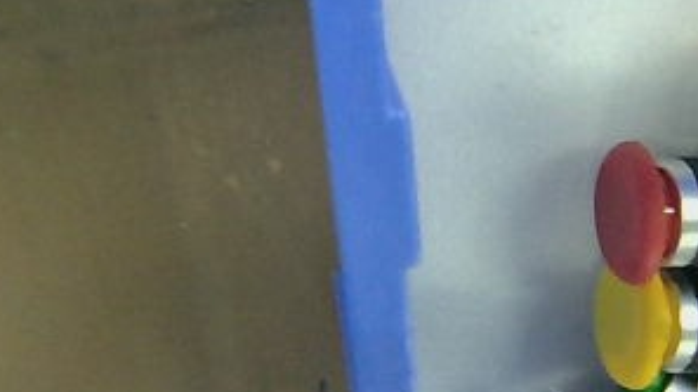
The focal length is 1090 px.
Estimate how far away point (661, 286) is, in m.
0.30
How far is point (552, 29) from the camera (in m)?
0.31
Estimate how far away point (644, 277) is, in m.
0.30
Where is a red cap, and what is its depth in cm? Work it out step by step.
Location: (635, 190)
Edge pixels: (637, 142), (637, 284)
Span in the image = 284 - 142 = 142 px
Real span ≈ 3.9 cm
Depth = focal length * real span / span in the image = 1090 * 3.9 / 142 = 29.9 cm
